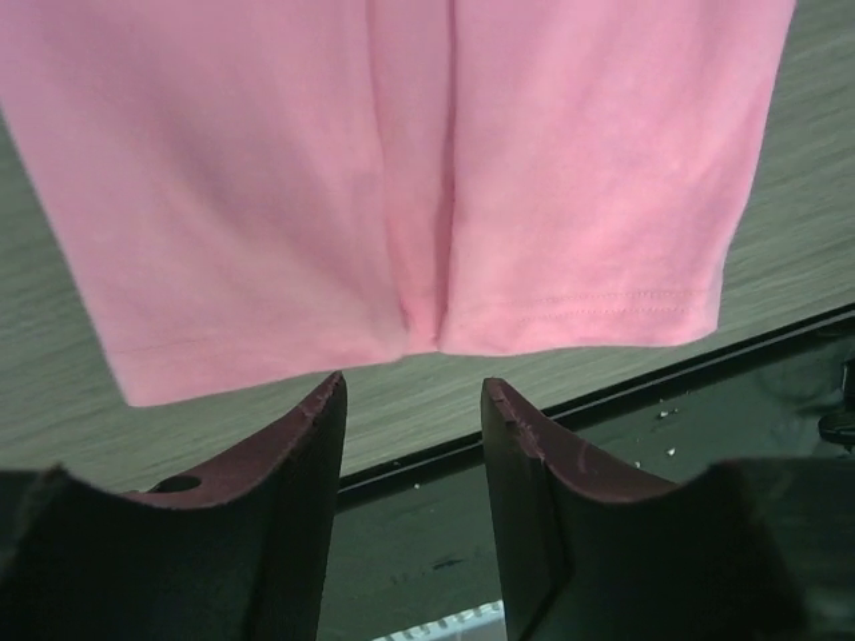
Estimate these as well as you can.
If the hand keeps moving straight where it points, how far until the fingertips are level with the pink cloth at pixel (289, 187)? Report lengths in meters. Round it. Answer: Around 0.06 meters forward.
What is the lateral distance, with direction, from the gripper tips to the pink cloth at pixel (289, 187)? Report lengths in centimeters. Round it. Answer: For the pink cloth at pixel (289, 187): 4 centimeters left.
